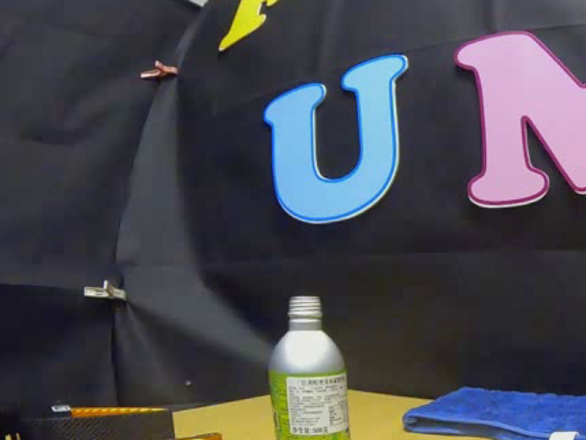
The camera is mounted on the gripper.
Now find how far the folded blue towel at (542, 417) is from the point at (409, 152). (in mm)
532 mm.
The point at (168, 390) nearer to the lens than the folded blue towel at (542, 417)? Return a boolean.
False
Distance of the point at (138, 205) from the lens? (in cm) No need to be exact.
101 cm.
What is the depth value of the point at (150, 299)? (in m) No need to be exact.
0.93 m.
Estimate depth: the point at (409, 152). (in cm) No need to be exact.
73 cm.
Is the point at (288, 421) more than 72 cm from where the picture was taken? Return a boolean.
False
